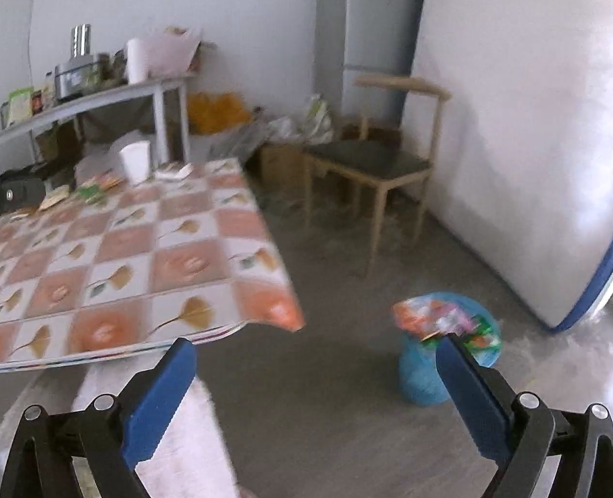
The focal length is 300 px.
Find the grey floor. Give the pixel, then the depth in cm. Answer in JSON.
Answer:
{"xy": [327, 422], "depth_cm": 63.5}

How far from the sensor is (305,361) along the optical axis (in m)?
0.791

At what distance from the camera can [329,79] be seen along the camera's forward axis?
183.2cm

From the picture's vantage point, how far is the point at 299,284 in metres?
1.076

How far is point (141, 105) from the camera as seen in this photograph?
1.646 metres

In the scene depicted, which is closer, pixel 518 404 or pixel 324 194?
pixel 518 404

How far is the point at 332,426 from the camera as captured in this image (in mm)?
622

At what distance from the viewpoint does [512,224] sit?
1.016 m

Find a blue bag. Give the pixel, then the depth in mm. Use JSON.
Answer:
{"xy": [428, 373], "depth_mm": 574}

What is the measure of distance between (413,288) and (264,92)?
6.191ft

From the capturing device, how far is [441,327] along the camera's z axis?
0.601m

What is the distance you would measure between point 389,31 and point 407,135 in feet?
2.398

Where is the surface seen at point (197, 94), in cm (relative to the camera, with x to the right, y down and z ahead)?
(-73.9, -104.4, 171.2)

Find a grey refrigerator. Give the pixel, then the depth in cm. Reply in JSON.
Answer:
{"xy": [366, 26], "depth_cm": 145.4}

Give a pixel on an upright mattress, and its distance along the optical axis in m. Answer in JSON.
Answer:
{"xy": [534, 132], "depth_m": 0.839}

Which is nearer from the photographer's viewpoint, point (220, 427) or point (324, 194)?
point (220, 427)

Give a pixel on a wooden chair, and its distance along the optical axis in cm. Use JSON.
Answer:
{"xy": [375, 166], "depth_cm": 96.5}

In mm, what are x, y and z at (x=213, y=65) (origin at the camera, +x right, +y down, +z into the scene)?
(-723, -1419, 1896)

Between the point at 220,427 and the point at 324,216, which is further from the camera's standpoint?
the point at 324,216

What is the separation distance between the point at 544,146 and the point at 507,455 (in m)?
1.226

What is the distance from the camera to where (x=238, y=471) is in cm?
51.4

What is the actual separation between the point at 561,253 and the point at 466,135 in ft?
2.383
